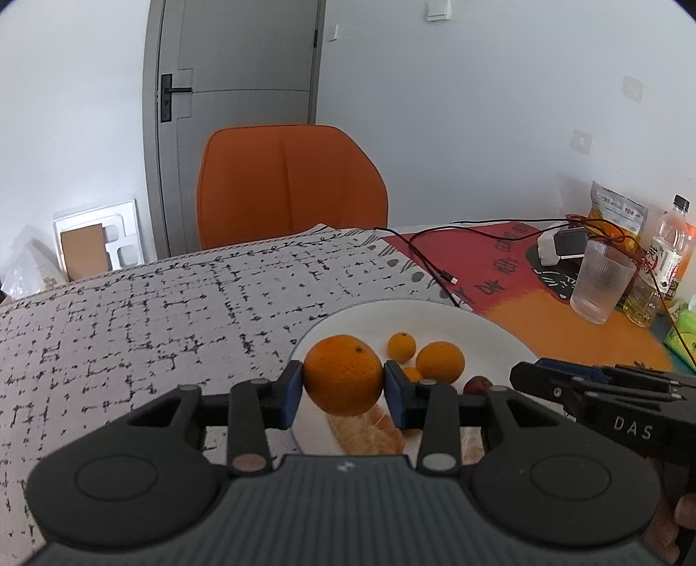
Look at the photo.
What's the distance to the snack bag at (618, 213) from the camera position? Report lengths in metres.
The depth is 0.475 metres.

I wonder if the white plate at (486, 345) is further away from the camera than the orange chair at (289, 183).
No

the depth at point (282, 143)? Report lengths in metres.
0.703 metres from the camera.

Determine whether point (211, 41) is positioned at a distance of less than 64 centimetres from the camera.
No

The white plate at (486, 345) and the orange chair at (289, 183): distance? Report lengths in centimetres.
61.0 centimetres

